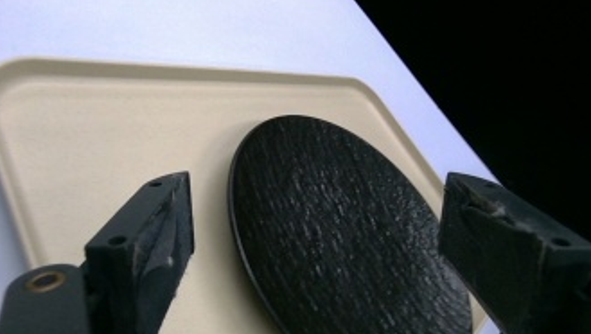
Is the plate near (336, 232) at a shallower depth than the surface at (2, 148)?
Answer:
no
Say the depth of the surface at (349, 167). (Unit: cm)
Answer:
The surface at (349, 167) has a depth from the camera of 32.1 cm.
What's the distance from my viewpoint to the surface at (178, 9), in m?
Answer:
The surface at (178, 9) is at a depth of 0.336 m.
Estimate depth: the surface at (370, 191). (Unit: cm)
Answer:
Looking through the camera, the surface at (370, 191) is about 32.4 cm away.
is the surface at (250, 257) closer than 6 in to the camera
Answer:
no
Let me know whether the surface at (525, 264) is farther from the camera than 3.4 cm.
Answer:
yes
